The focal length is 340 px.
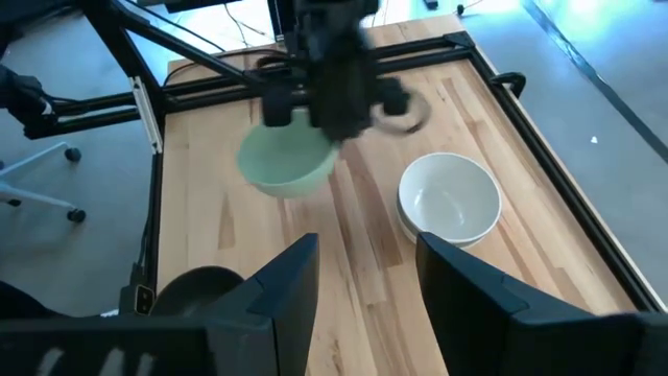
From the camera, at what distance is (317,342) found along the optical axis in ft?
1.694

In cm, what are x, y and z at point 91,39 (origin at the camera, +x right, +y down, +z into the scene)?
(-186.7, -111.8, 251.6)

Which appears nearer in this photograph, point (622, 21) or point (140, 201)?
point (140, 201)

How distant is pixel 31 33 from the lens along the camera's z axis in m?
2.575

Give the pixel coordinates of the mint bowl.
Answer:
[284, 159]

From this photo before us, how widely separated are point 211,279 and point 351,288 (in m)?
0.219

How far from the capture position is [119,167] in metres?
1.855

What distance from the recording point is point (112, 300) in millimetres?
1475

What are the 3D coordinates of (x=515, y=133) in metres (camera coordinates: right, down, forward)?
(0.370, -0.116, 0.713)

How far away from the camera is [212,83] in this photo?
2.618 feet

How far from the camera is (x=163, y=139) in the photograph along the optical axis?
736 mm

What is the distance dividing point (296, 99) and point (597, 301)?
22.02 inches

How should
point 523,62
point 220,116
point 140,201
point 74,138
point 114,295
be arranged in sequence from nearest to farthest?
1. point 220,116
2. point 114,295
3. point 140,201
4. point 74,138
5. point 523,62

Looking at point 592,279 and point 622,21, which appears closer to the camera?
point 592,279

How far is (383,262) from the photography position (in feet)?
1.897

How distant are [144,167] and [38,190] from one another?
0.561 metres

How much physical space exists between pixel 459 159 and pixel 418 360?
12.96 inches

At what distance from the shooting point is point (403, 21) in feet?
3.001
